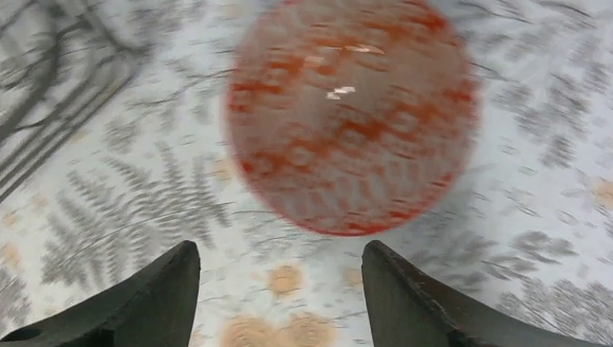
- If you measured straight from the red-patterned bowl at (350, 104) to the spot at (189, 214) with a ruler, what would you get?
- Approximately 128 millimetres.
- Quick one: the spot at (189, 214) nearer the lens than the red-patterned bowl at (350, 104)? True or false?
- False.
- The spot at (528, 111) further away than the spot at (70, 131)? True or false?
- False.
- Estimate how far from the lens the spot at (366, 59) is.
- Approximately 241 millimetres.
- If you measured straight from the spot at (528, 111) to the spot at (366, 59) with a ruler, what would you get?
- Approximately 94 millimetres.
